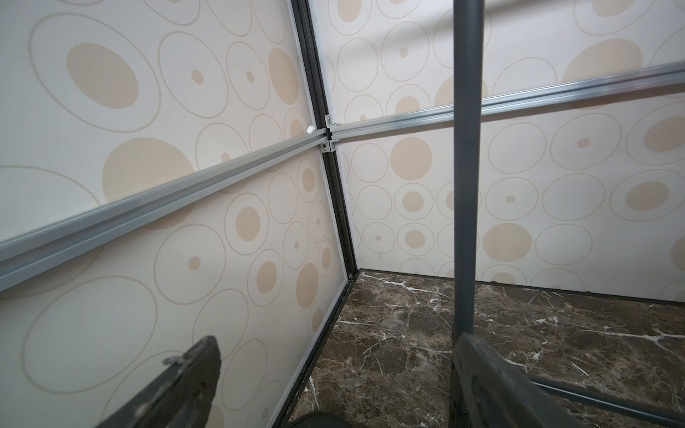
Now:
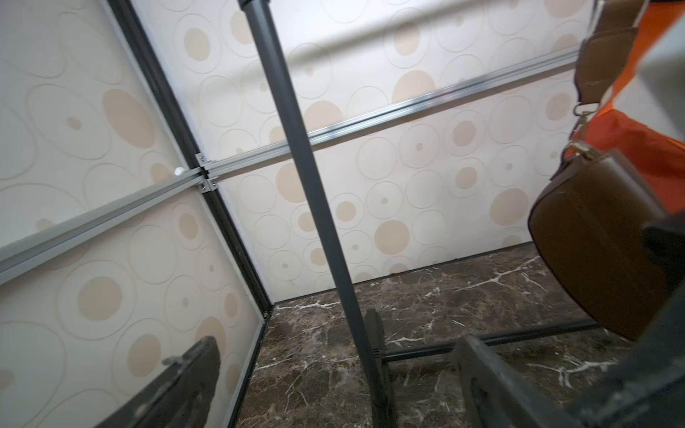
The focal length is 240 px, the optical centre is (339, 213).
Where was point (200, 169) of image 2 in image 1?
[326, 130]
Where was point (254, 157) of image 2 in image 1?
[376, 126]
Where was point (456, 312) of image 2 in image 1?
[579, 355]
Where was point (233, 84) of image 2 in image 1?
[374, 48]
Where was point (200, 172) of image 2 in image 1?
[325, 133]
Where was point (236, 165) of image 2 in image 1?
[357, 131]
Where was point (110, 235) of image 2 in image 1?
[259, 175]
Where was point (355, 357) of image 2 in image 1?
[437, 352]
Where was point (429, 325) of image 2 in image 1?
[535, 355]
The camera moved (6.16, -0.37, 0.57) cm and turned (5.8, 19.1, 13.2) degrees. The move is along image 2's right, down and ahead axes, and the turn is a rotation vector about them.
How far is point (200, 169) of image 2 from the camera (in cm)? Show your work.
Match in image 1: (326, 130)
Lens distortion: small
With the camera's turn undone = (326, 130) rotated by (-5.8, -19.1, -13.2) degrees = (226, 165)
Disparity in x = 226 − 200 = 26 px
Pixels from centre = 226 − 339 = -113 px
Depth = (focal length × move right − pixels from centre × move ahead) / disparity = (240 × 6.16 − (-113) × 0.57) / 26 = (1478.4 − (-64.41)) / 26 = 1542.81 / 26 = 59.3 cm
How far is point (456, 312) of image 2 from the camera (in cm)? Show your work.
Match in image 1: (579, 355)
Lens distortion: small, but non-square pixels can throw off triangulation
Depth ≈ 54.0 cm
